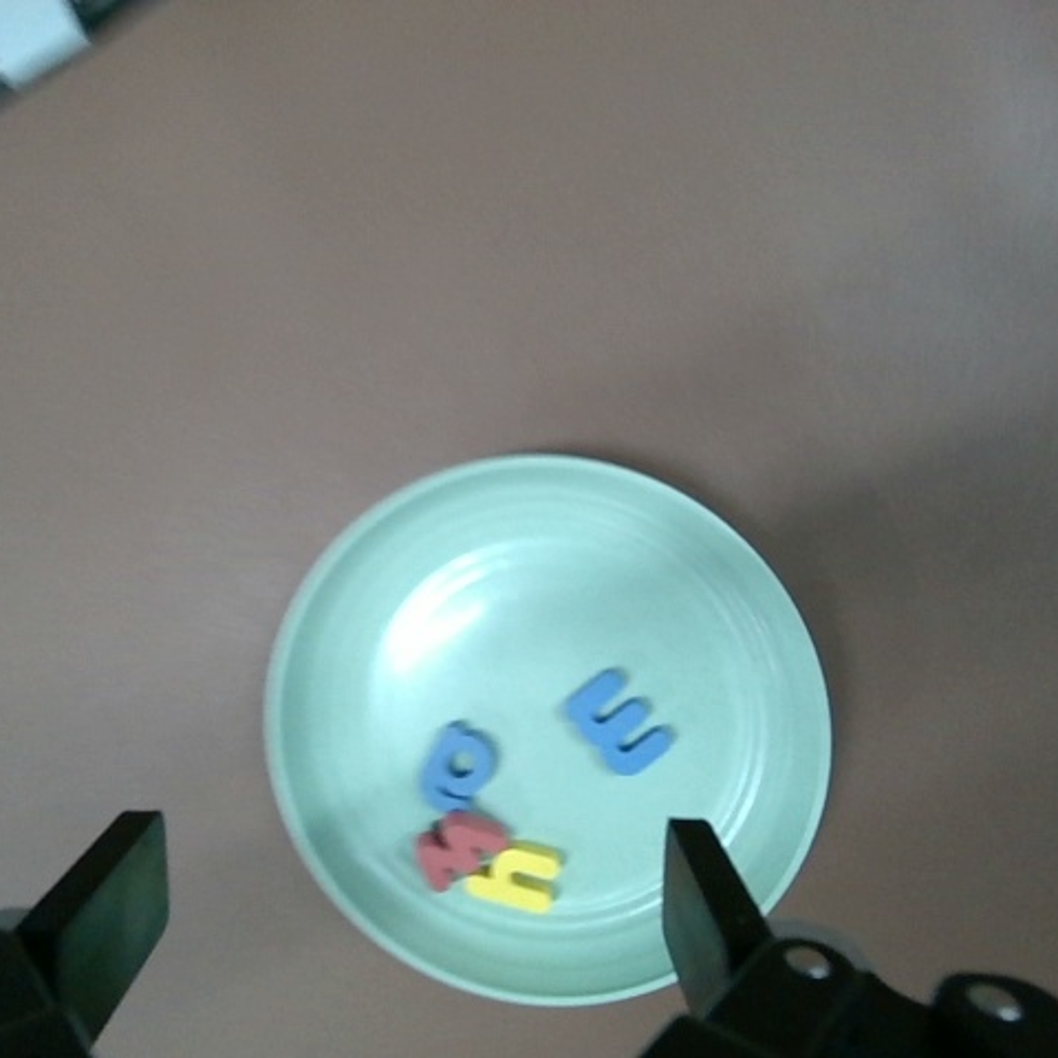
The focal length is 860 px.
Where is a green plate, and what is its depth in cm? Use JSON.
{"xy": [532, 574], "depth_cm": 32.0}
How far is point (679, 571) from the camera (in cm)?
30.7
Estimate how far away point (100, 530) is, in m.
0.352
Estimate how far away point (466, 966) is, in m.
0.318
